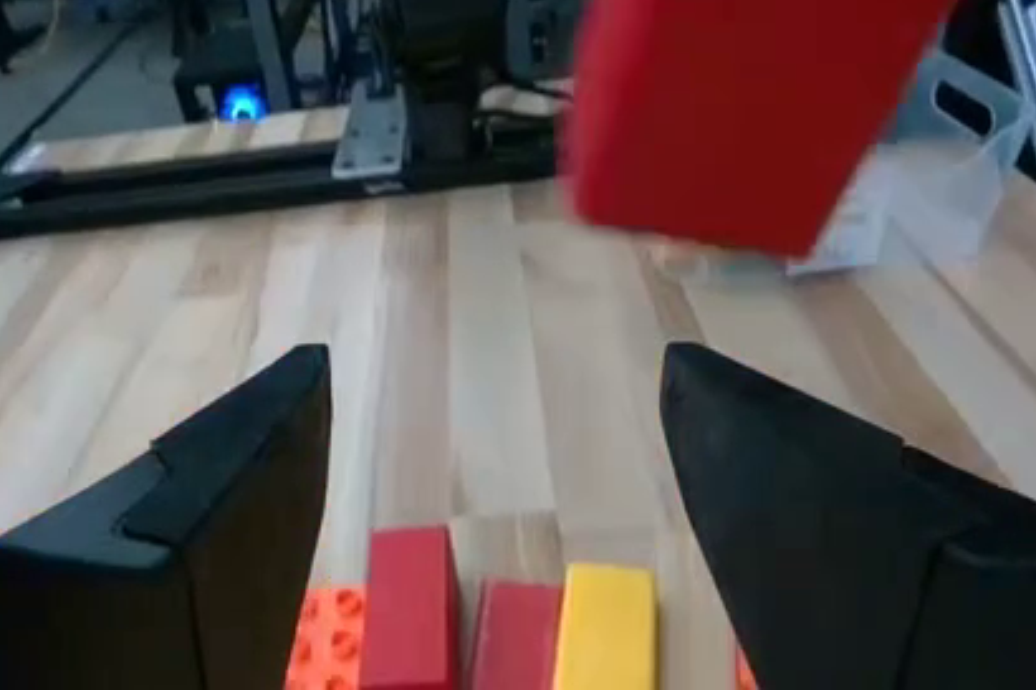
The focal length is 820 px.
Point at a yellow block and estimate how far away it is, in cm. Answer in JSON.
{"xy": [605, 625], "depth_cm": 25.8}
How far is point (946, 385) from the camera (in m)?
0.36
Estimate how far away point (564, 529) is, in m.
0.33
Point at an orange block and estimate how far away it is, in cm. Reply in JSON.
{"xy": [314, 653], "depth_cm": 27.3}
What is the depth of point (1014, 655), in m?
0.05
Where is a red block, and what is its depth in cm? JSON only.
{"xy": [415, 612], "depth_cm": 27.3}
